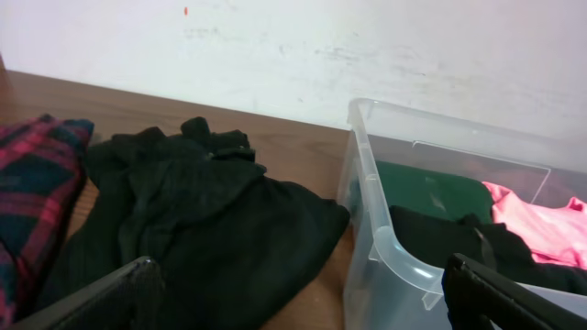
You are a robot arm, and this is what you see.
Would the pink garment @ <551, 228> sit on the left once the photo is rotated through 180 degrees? yes
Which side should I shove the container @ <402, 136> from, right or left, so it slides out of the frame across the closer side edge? left
